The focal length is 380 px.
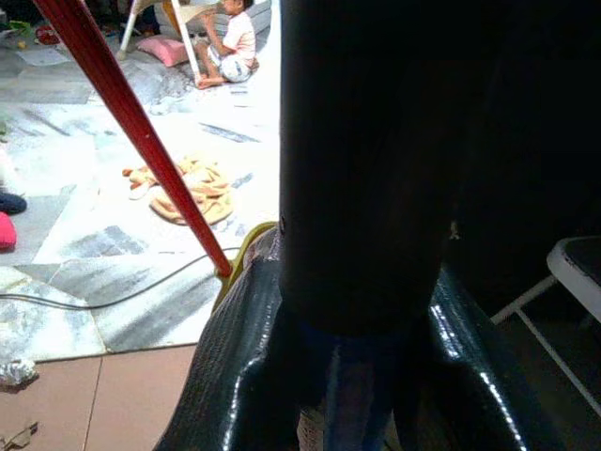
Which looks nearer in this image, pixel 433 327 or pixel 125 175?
pixel 433 327

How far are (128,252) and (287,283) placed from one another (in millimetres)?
1186

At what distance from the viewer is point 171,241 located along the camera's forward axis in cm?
118.3

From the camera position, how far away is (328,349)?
62 millimetres

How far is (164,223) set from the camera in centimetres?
124.2

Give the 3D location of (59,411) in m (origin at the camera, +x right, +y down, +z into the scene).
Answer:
(-0.498, 0.395, 0.802)

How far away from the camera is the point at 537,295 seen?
0.867m

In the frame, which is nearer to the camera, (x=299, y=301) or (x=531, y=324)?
(x=299, y=301)

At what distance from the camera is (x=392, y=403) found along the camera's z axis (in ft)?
0.225

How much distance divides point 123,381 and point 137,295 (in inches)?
9.14

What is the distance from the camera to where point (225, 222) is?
4.191 ft

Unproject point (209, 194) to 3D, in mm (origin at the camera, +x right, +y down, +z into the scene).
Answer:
(-308, -95, 1330)

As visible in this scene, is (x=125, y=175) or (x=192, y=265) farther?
(x=125, y=175)

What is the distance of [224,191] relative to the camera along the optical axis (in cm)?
136.9

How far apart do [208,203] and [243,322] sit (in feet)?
4.221

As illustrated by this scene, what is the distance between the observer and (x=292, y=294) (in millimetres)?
61

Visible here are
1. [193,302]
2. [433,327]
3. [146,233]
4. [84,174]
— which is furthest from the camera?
[84,174]

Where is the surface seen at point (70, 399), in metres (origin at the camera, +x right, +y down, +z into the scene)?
(-0.486, 0.380, 0.819)

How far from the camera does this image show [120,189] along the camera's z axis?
1.350 m

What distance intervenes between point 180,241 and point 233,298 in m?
1.179

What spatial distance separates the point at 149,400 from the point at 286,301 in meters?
0.917

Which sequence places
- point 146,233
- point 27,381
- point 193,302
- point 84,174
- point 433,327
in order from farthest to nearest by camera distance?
point 84,174 → point 146,233 → point 193,302 → point 27,381 → point 433,327

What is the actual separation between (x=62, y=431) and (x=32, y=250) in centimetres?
55.5
